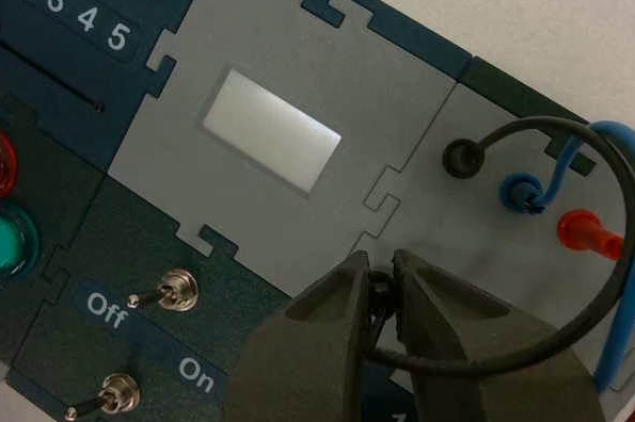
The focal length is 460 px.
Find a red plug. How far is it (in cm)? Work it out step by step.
Position in the image: (584, 236)
Edges: (586, 249), (595, 215)
Size in the image = √((595 - 586)² + (249 - 215)²) = 35 px
Real size ≈ 1.2 cm
Distance from the camera = focal length · real size / size in the image = 460 · 1.2 / 35 = 15.8 cm
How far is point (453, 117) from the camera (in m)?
0.157
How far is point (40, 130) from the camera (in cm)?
18.3
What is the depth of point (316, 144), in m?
0.166
